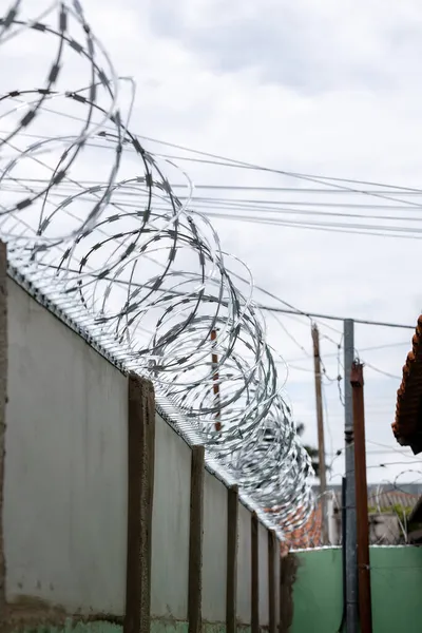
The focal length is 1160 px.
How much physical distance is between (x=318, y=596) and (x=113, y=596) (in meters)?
11.2

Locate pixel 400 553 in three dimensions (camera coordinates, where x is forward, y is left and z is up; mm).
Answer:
(16750, -2742, -3429)

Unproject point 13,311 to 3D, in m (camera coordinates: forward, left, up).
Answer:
(4.58, 0.78, 0.02)

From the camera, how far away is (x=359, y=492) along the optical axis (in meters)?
15.5

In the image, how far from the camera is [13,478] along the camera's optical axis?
4520 millimetres

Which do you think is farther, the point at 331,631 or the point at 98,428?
the point at 331,631

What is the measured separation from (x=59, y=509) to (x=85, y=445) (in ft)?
1.98

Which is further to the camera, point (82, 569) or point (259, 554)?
point (259, 554)

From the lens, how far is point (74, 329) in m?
5.62

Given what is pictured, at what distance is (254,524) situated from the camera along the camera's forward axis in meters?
14.8

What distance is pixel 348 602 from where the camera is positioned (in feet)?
52.3

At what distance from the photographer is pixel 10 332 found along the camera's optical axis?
4.54 metres

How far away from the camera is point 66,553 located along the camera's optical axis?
541cm

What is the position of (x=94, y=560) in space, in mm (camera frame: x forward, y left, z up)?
(5988, 603, -1264)

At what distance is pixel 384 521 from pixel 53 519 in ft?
69.2

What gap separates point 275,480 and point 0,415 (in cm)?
762

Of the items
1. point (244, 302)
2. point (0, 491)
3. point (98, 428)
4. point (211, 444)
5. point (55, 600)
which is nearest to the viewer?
point (0, 491)

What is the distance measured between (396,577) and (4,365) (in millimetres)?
13126

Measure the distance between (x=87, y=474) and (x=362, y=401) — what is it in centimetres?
1002

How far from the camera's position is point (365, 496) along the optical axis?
50.8ft

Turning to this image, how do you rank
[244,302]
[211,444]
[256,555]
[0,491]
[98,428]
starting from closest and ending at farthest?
[0,491] → [98,428] → [244,302] → [211,444] → [256,555]

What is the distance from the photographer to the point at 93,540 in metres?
5.96

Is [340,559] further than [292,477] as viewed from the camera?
Yes
